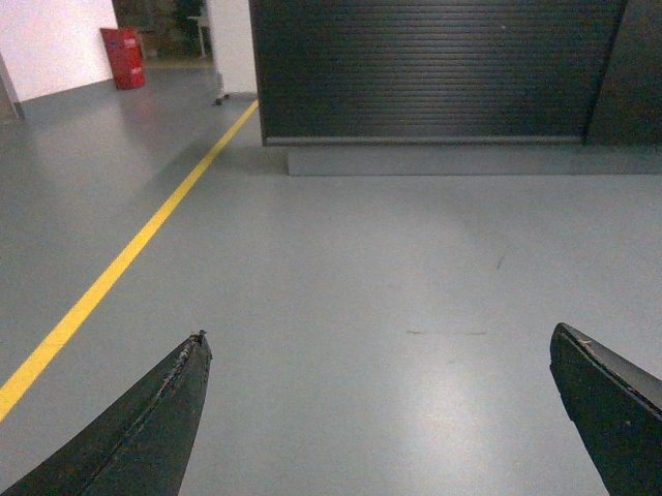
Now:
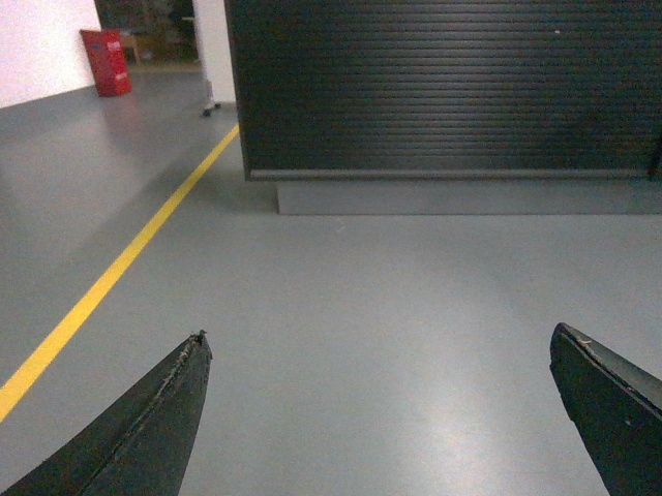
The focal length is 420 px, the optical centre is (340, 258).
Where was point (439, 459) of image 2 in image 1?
[415, 354]
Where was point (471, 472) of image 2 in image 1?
[439, 362]
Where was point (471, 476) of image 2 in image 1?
[439, 364]
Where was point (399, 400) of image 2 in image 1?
[386, 317]
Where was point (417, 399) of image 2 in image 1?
[400, 316]
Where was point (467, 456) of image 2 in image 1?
[437, 352]
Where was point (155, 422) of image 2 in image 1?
on the gripper
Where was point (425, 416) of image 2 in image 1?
[406, 327]
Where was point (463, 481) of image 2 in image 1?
[433, 367]
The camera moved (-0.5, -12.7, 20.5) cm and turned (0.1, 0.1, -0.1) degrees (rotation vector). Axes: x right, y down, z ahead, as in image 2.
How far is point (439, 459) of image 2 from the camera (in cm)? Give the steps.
Match in image 1: (415, 354)
Lens distortion: small
Without the rotation = (415, 354) rotated by (-0.1, -0.1, 0.1) degrees = (414, 355)
Disparity in y = 355 - 459 = -104 px
Pixels from centre = 355 - 258 = 97 px
Depth = (focal length * move down - pixels from centre * move ahead) / disparity = (420 * (-12.7) - 97 * 20.5) / (-104) = (-5334 - 1988.5) / (-104) = -7322.5 / (-104) = 70.4 cm
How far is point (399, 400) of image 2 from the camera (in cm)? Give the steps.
Match in image 1: (386, 317)
Lens distortion: small
Without the rotation = (386, 317) rotated by (-0.1, -0.1, 0.1) degrees = (385, 318)
Disparity in y = 318 - 400 = -82 px
Pixels from centre = 318 - 258 = 60 px
Depth = (focal length * move down - pixels from centre * move ahead) / disparity = (420 * (-12.7) - 60 * 20.5) / (-82) = (-5334 - 1230) / (-82) = -6564 / (-82) = 80.0 cm
